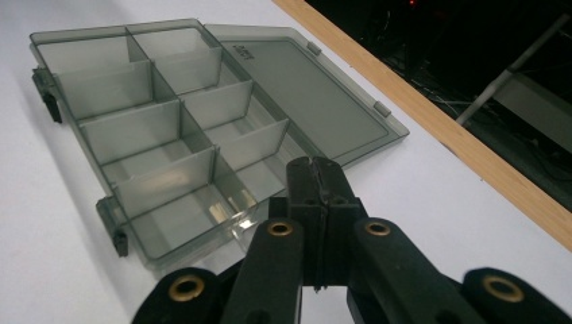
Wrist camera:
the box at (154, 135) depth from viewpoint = 21.6 centimetres.
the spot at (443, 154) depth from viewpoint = 31.6 centimetres.
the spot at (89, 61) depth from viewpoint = 24.0 centimetres.
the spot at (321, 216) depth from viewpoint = 7.9 centimetres.
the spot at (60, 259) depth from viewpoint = 16.4 centimetres.
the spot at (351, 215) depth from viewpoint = 7.9 centimetres.
